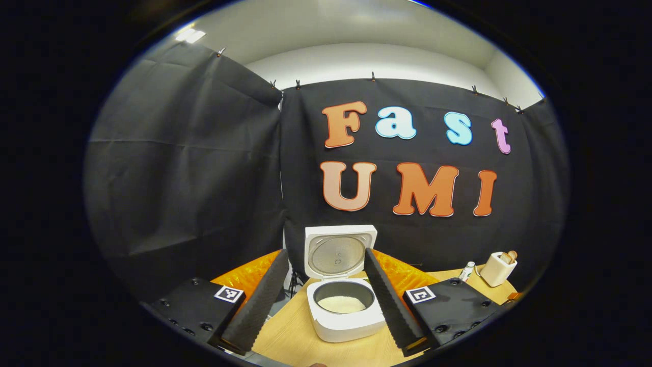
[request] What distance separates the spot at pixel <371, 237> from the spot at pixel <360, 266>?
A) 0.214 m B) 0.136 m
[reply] B)
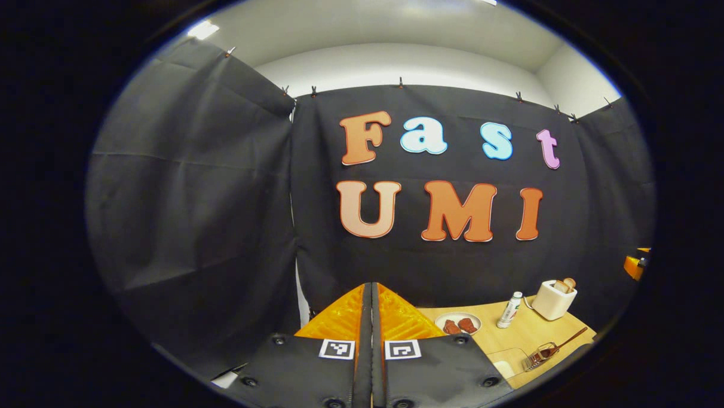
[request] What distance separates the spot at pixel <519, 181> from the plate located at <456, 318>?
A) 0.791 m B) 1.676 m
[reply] A)
